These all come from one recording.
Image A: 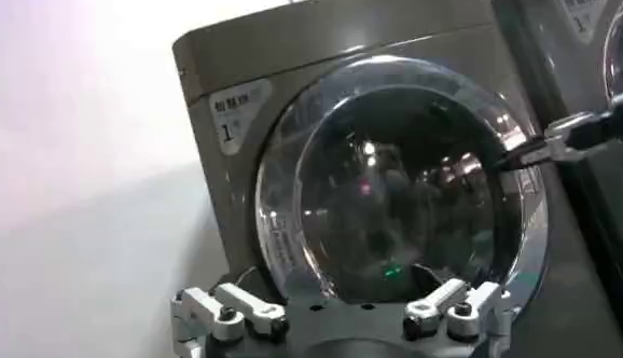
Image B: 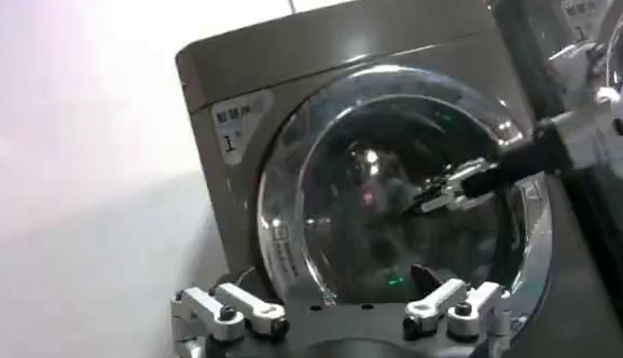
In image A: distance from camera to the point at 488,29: 75.9 cm.
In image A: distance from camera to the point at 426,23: 73.8 cm.
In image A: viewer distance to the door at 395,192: 69.2 cm.
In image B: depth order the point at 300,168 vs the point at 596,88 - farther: The point at 300,168.
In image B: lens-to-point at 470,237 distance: 68.8 cm.
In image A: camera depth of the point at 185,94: 67.5 cm.
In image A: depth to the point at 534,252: 64.2 cm.
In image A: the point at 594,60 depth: 76.0 cm.
